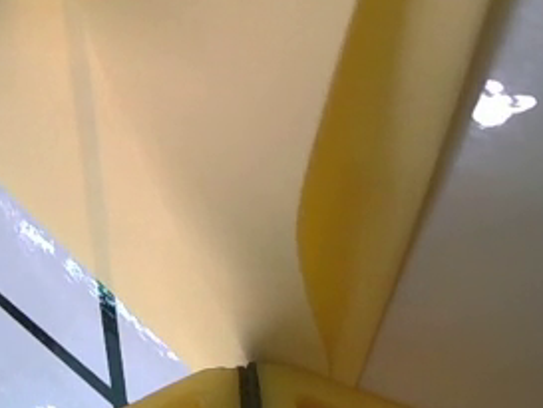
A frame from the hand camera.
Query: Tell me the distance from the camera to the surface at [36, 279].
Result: Approx. 13.1 cm.
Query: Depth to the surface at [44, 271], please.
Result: Approx. 12.8 cm.
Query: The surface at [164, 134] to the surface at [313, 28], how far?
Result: Approx. 2.8 cm.
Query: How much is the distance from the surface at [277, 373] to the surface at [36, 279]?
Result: Approx. 5.8 cm.
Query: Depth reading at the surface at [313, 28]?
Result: Approx. 6.7 cm.
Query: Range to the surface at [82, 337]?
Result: Approx. 12.8 cm.
